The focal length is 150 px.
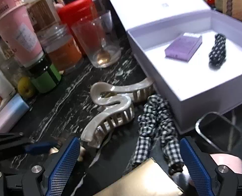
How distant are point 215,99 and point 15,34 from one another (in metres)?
0.36

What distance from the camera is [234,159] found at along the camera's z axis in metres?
0.09

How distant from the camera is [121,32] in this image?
45.5cm

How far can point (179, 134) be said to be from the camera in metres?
0.17

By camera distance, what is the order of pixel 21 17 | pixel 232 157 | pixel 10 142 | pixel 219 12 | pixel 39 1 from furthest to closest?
1. pixel 219 12
2. pixel 39 1
3. pixel 21 17
4. pixel 10 142
5. pixel 232 157

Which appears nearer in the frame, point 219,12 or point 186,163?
point 186,163

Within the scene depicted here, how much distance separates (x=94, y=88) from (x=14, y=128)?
250mm

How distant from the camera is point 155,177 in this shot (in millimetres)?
112

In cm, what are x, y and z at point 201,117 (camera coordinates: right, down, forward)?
(9.3, 2.4, 15.8)

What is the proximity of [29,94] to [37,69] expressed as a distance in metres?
0.08

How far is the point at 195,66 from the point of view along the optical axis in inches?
9.48

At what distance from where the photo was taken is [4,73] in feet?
1.15

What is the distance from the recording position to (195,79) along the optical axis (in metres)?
0.22

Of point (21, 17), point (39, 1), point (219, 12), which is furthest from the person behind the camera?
point (219, 12)

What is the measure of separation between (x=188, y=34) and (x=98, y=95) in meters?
0.24

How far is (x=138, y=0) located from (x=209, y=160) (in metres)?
0.37

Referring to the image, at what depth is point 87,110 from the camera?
25.5 centimetres

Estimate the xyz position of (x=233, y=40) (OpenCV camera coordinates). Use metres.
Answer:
(0.245, -0.126, 0.249)

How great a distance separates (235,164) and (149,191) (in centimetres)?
7.3

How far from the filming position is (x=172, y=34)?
313mm

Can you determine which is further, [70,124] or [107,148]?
[70,124]

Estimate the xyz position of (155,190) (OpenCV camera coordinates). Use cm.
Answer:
(2.6, 7.4, 10.5)

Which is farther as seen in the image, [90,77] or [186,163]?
[90,77]
